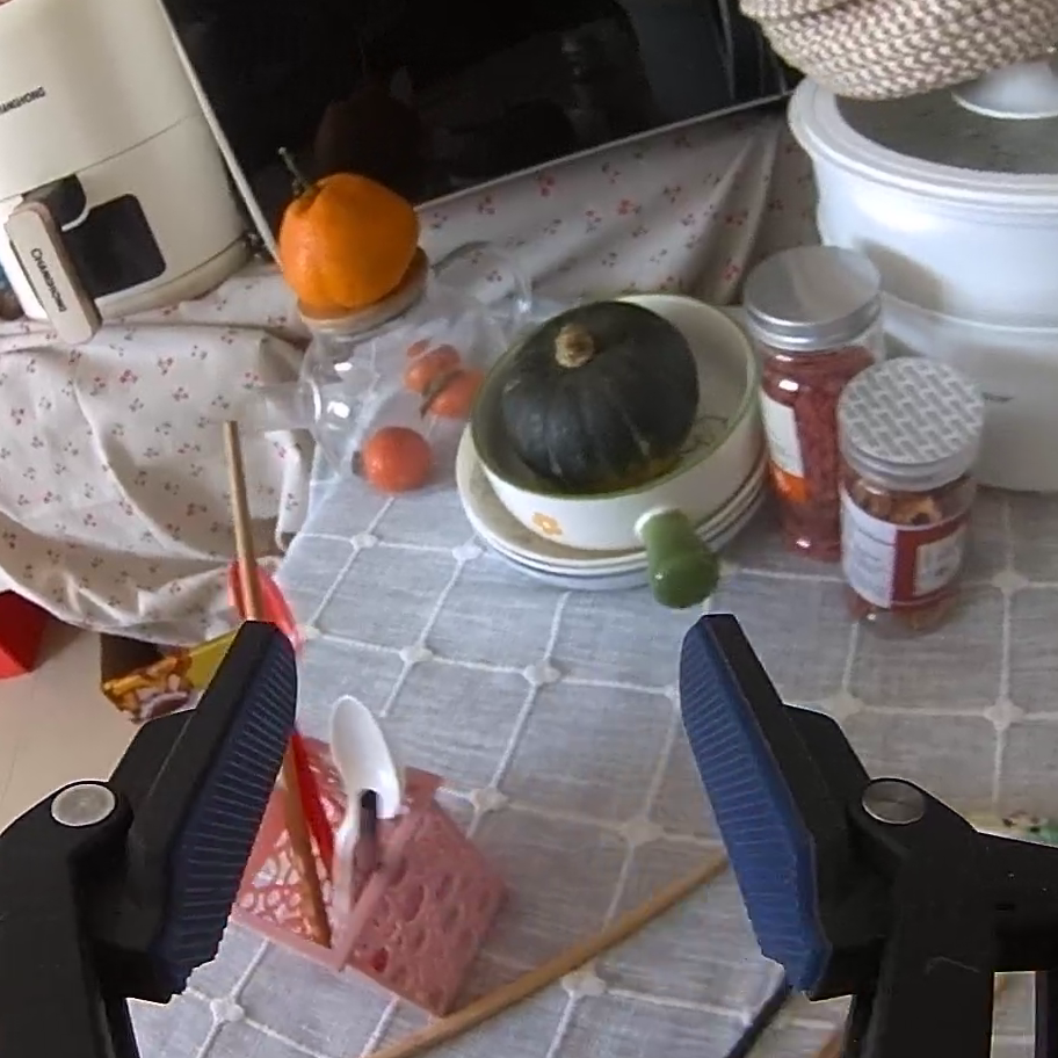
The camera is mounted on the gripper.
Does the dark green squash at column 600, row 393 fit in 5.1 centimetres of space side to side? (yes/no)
No.
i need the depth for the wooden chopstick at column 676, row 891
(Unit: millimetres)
292 millimetres.
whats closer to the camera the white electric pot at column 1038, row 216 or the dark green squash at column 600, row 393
The white electric pot.
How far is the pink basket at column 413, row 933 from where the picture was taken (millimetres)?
259 millimetres.
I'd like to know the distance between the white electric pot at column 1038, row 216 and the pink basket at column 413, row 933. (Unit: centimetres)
35.3 centimetres.
